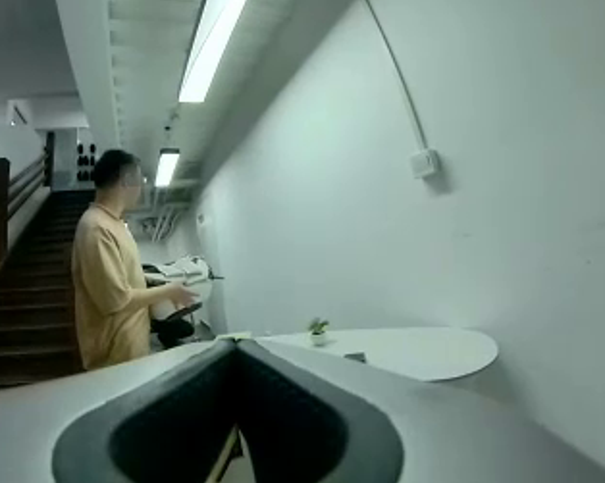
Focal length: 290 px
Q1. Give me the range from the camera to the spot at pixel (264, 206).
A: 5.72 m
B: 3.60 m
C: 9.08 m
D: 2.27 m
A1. D

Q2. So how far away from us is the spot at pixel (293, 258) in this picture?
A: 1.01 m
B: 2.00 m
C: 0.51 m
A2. B

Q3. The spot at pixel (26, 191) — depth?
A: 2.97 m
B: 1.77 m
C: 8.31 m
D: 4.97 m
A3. A

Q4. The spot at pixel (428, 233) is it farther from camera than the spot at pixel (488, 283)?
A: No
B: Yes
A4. B

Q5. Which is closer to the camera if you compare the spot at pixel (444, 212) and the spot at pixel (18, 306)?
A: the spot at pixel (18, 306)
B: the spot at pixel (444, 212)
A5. B

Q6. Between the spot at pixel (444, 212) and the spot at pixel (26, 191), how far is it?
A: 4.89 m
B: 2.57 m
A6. A

